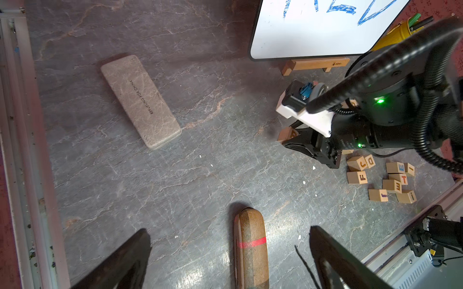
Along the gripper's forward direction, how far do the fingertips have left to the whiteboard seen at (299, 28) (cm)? 34.3 centimeters
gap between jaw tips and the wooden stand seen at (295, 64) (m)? 0.401 meters
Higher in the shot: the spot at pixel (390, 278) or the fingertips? the fingertips
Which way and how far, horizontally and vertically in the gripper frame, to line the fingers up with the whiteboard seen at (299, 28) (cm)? right: 14.7 centimeters / up: 13.6 centimeters
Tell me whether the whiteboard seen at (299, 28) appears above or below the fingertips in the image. above
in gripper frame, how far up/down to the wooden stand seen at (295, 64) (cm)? up: 7.0 centimeters
